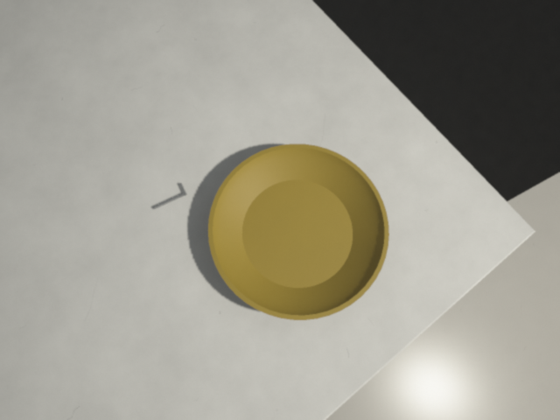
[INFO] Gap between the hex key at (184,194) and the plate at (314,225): 43mm
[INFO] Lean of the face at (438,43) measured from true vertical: 0 deg
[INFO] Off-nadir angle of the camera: 16 deg
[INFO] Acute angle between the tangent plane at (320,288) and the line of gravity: 58 deg
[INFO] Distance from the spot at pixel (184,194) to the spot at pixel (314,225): 147mm
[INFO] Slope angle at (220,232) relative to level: 41 deg
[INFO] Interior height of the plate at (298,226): 23mm
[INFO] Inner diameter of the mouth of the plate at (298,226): 178mm
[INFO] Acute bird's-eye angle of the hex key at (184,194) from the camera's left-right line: 27 deg
